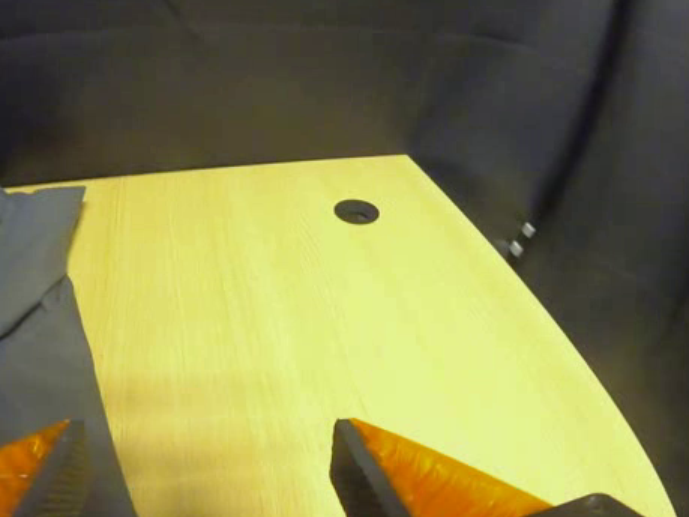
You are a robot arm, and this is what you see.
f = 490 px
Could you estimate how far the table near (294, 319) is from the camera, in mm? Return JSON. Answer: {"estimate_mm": 435}
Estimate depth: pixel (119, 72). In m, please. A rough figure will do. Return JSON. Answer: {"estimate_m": 0.45}
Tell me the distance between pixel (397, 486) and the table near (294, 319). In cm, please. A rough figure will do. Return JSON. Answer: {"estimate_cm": 33}
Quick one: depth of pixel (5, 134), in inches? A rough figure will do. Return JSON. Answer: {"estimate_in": 18}
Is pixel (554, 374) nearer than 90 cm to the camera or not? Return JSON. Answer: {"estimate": true}
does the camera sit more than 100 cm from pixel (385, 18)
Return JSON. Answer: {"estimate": false}
